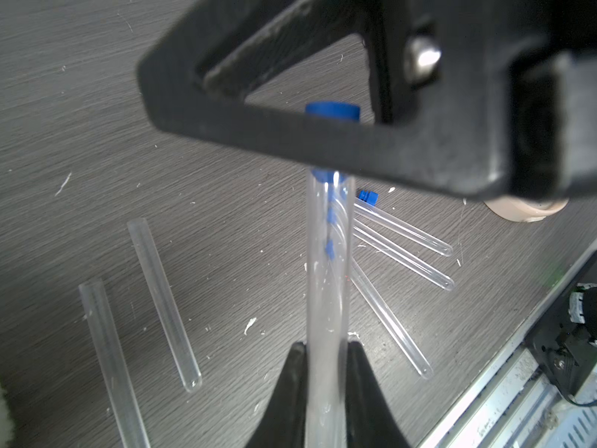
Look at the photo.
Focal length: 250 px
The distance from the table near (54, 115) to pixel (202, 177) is 6.0 inches.
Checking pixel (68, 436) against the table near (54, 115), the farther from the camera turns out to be the table near (54, 115).
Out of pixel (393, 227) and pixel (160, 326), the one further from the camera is pixel (393, 227).
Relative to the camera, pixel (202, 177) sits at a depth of 10.8 inches.
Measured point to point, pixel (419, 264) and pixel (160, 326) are 10.6 inches apart.
